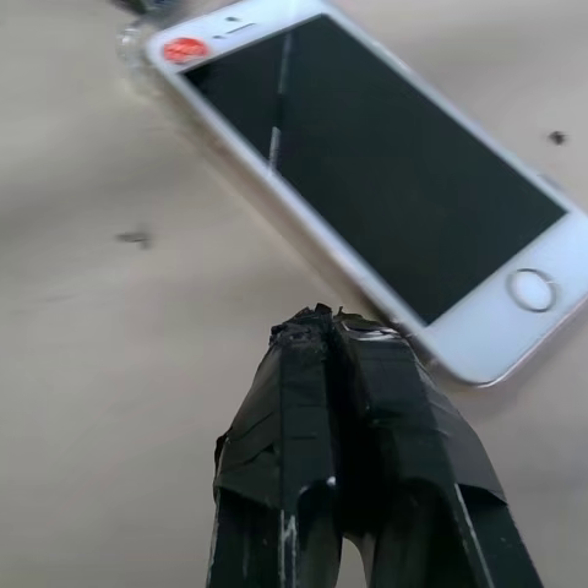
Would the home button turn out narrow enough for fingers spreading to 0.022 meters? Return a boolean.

True

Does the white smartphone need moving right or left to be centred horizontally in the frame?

Left.

